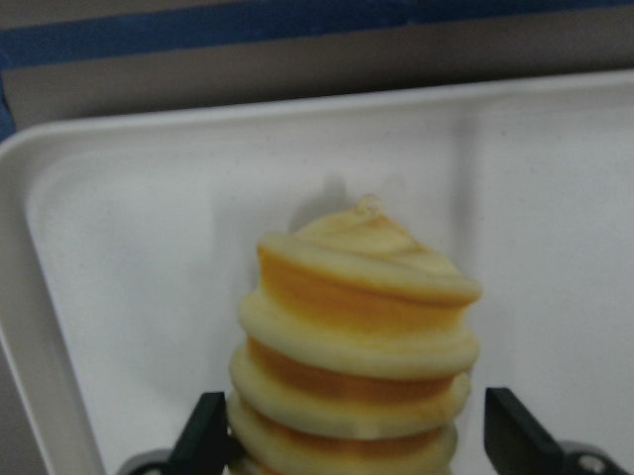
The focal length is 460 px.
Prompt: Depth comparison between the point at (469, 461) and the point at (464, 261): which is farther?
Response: Between the point at (469, 461) and the point at (464, 261), the more distant from the lens is the point at (469, 461).

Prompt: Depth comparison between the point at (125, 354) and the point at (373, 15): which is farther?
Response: Between the point at (125, 354) and the point at (373, 15), the more distant from the lens is the point at (125, 354).

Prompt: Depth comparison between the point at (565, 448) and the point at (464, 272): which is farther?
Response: Between the point at (565, 448) and the point at (464, 272), the more distant from the lens is the point at (464, 272).

